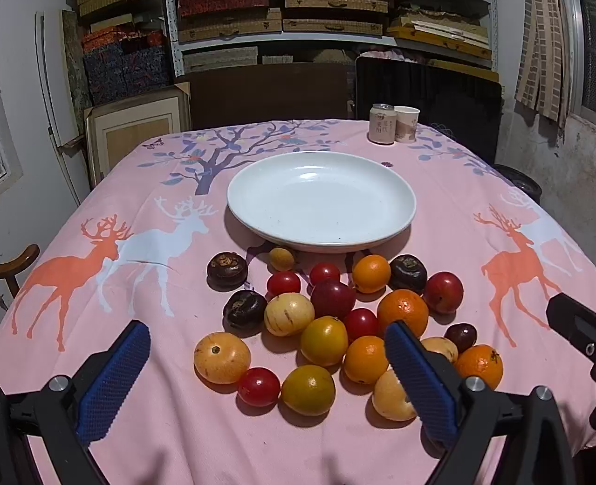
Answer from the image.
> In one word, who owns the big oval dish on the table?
Unknown
> Guess how far the paper cup at 406,124 is from the lens. Use millimetres.
About 624 millimetres
> Can you tell how far the can at 381,124 is from the camera? Use millimetres.
About 611 millimetres
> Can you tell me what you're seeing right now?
I see a table with a pink cloth, holding a white plate, a pile of assorted fruit, a can and a cup, with my two gripper arms in front and shelves behind.
> Which is farther from the spot the photo was taken from, the spot at pixel 375,193 or the table at 178,450?
The spot at pixel 375,193
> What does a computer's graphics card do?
It processes and renders the images that are shown on the screen.
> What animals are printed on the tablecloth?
Orange and white deer
> How far away from the viewer does the plate at 322,202 sit? Use millimetres.
About 407 millimetres
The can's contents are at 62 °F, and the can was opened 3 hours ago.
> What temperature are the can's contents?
The can's contents are at 62 °F.
